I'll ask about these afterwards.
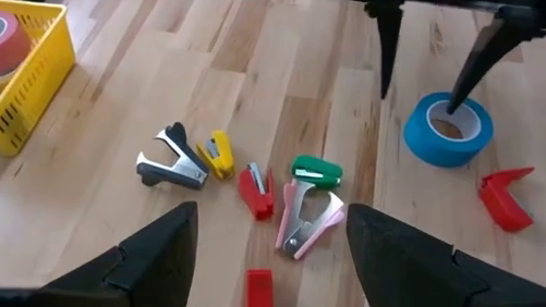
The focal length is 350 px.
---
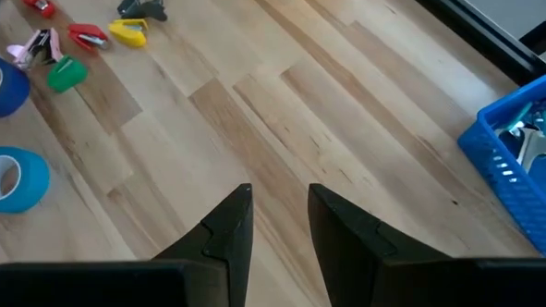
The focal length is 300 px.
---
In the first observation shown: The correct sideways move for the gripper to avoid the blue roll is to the left.
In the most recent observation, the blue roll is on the left.
